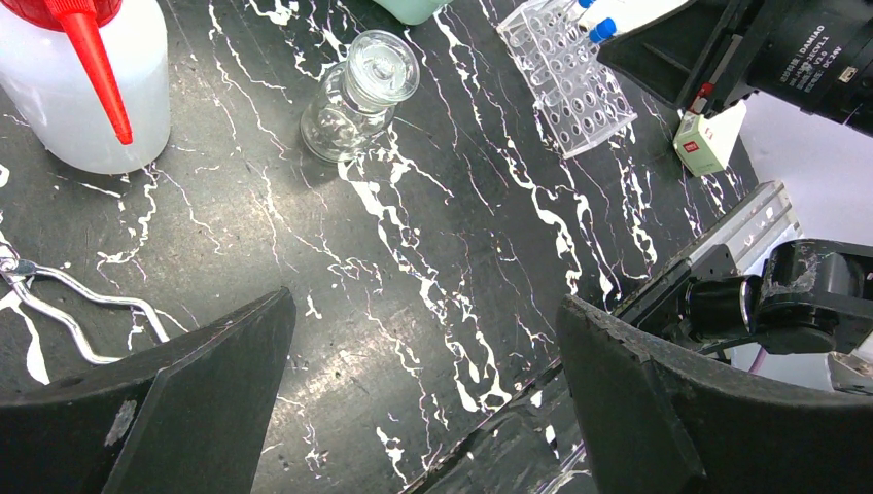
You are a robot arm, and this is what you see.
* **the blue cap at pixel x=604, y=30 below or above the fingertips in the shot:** Above.
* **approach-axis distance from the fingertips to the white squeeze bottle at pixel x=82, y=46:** 1.4 inches.
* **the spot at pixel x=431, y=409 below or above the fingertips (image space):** Below.
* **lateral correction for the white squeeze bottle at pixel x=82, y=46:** Left: 3.5 inches.
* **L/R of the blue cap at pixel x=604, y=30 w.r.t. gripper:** Right.
